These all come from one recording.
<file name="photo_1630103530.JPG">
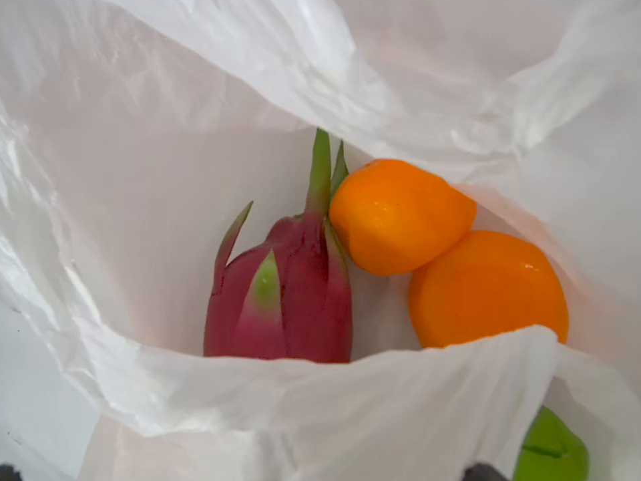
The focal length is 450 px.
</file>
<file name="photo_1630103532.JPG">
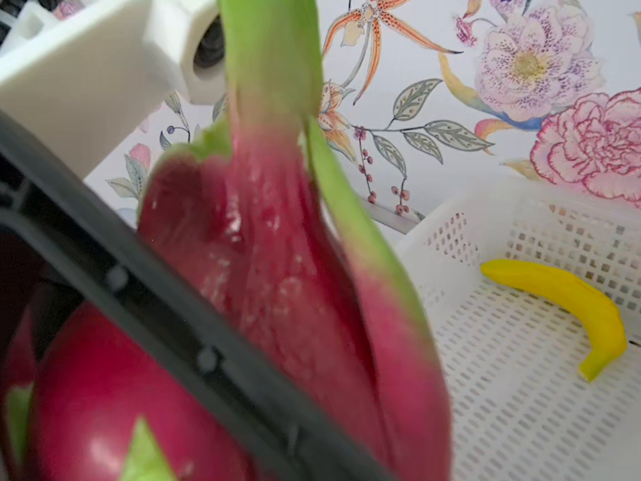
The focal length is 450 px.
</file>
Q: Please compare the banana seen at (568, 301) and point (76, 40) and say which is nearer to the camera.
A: Point (76, 40).
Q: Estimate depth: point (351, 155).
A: Roughly 0.761 m.
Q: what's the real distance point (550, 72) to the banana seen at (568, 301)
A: Roughly 0.220 m.
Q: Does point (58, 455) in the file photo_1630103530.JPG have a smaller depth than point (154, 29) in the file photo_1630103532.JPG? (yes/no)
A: No.
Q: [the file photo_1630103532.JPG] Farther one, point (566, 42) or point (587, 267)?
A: Point (587, 267).
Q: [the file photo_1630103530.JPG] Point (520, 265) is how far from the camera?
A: Roughly 0.241 m.
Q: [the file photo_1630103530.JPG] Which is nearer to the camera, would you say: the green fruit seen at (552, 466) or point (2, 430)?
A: The green fruit seen at (552, 466).
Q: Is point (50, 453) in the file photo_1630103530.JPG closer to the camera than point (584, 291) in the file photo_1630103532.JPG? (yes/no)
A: Yes.
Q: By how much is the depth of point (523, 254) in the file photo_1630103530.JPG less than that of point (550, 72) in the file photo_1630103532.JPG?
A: 0.252 m.
